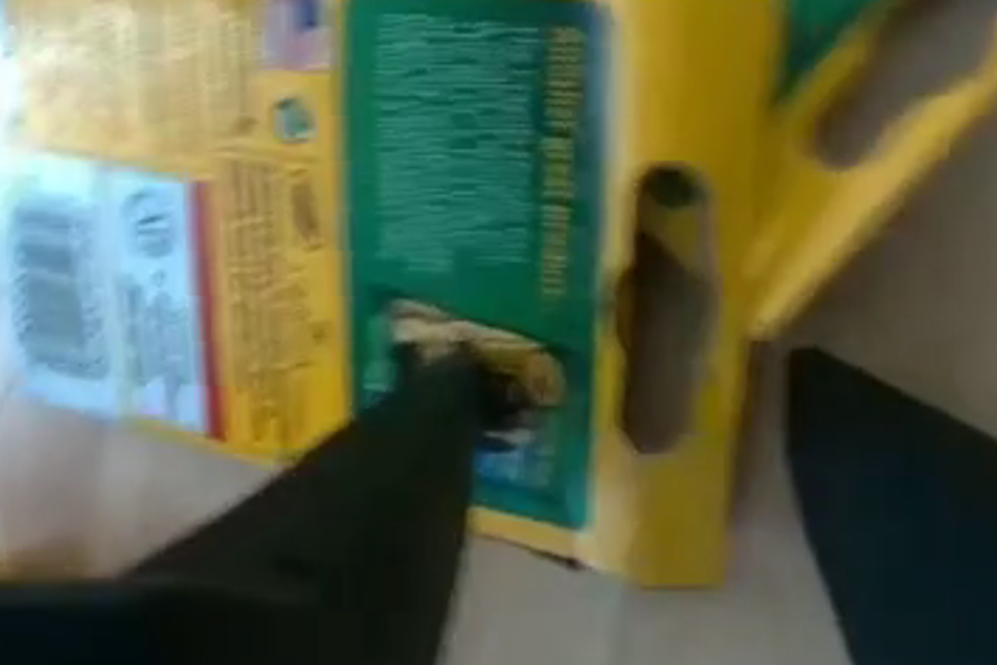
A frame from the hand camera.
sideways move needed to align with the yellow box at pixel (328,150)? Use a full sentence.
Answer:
For the fingers to line up with the yellow box at pixel (328,150), the hand should shift 35 millimeters to the left.
